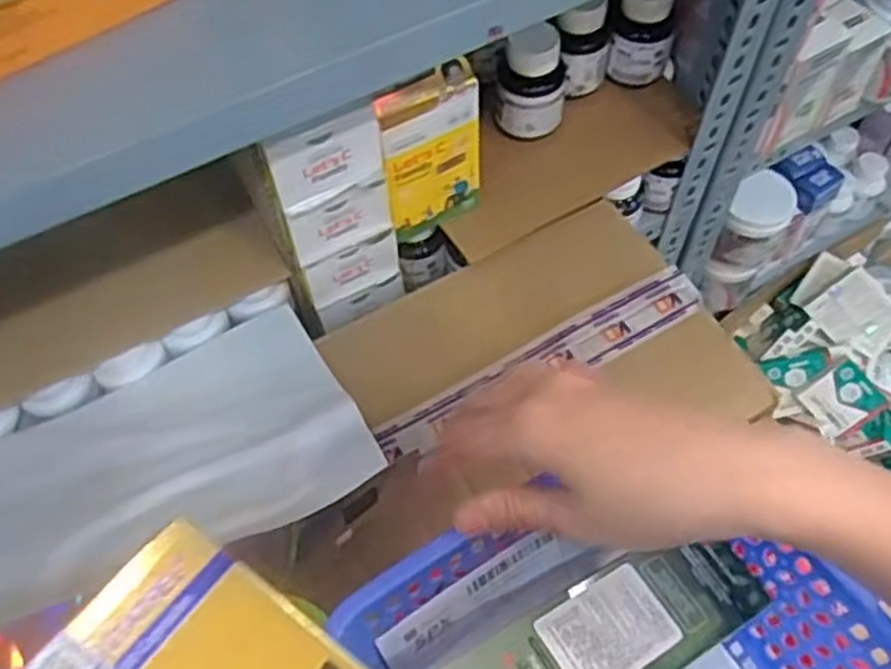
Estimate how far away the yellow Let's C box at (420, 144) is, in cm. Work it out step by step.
Edges: (464, 57), (398, 232)
Actual size ≈ 13.5 cm
Size in the image = √((464 − 398)² + (232 − 57)²) = 187 px
Focal length ≈ 840 px
Distance from the camera = focal length × actual size / size in the image = 840 × 13.5 / 187 = 60.6 cm
